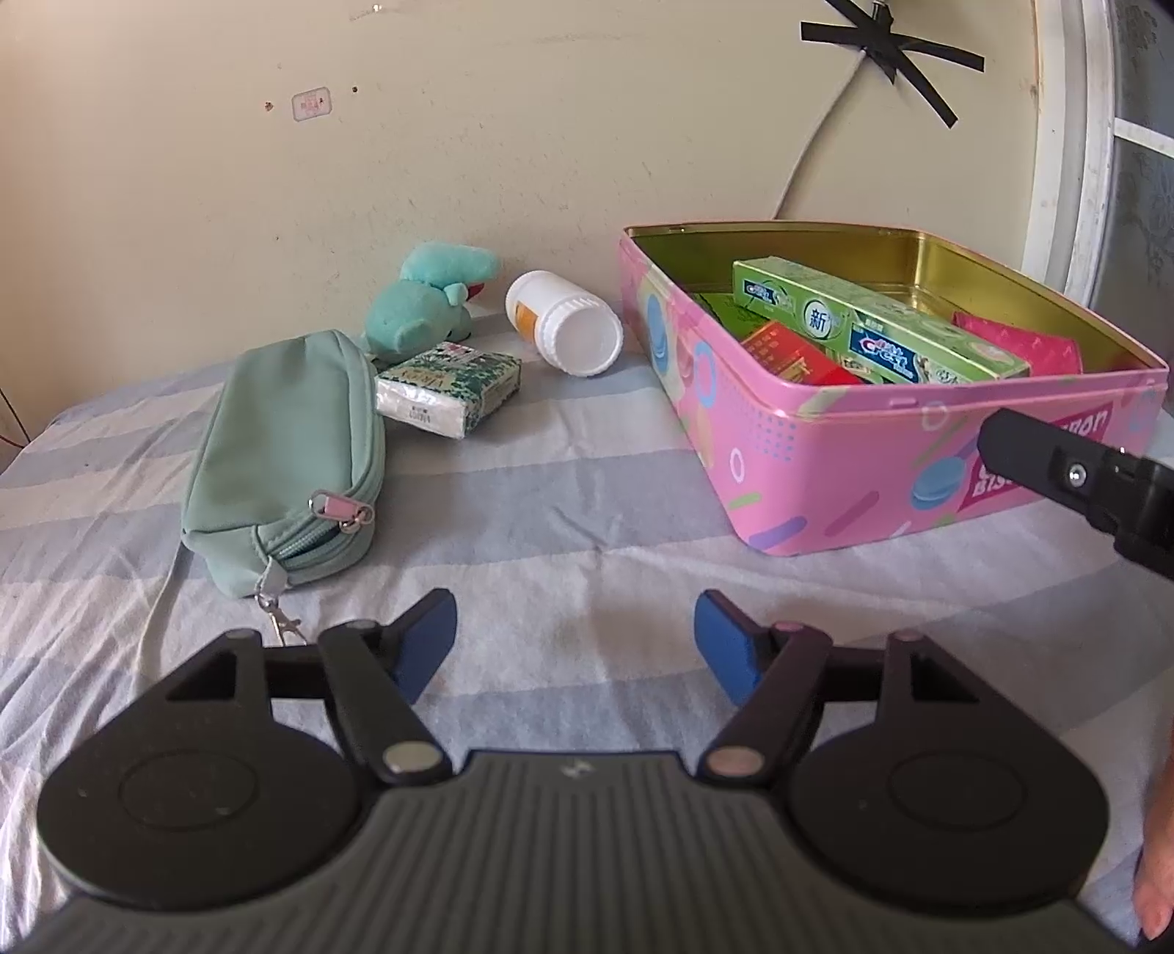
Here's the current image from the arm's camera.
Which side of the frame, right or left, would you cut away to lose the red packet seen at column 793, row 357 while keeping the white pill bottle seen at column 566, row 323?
right
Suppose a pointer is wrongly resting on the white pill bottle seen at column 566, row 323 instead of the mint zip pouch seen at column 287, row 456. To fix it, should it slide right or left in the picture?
left
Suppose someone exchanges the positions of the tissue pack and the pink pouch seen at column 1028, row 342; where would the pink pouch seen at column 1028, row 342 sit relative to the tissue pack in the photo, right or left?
left
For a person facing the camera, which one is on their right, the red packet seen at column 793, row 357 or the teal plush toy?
the teal plush toy
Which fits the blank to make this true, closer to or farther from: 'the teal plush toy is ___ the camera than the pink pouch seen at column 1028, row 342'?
farther from
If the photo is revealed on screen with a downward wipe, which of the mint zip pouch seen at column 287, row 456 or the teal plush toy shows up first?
the teal plush toy
